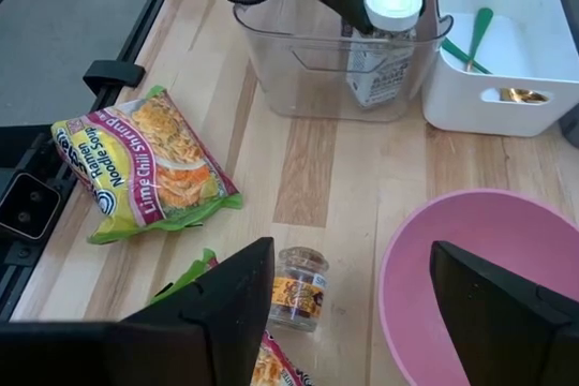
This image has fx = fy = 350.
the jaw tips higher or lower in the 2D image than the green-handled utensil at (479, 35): lower
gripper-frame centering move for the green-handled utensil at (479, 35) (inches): 6.7 to the right, then 3.4 up
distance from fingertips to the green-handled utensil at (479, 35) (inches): 15.5
